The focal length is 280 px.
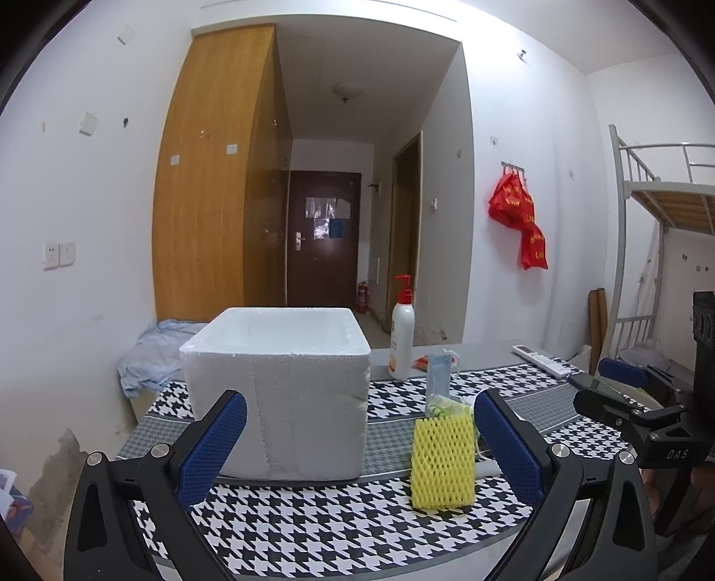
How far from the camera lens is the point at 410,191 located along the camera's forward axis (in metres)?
2.756

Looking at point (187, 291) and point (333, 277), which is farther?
point (333, 277)

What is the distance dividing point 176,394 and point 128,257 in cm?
110.2

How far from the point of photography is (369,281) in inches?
155.25

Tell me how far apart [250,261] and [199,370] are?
1454 mm

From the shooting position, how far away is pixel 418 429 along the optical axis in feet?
0.976

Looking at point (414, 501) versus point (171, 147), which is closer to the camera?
point (414, 501)

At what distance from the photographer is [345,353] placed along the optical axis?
233mm

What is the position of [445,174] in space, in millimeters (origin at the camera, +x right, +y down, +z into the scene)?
(600, -956, 1694)

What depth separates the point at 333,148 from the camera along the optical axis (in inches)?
139.51

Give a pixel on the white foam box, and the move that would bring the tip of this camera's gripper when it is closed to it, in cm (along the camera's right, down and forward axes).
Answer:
(286, 389), offset (-6.4, 3.4, 9.9)

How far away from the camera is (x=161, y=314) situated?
1.335 metres

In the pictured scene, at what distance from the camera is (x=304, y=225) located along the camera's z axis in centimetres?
374.8

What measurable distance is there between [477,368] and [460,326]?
1.106 meters

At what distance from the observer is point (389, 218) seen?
299.0 centimetres

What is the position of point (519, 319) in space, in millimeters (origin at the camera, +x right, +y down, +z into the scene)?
(1082, 56, 1634)

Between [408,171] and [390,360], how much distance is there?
8.921ft

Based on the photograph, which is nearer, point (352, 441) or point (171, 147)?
point (352, 441)
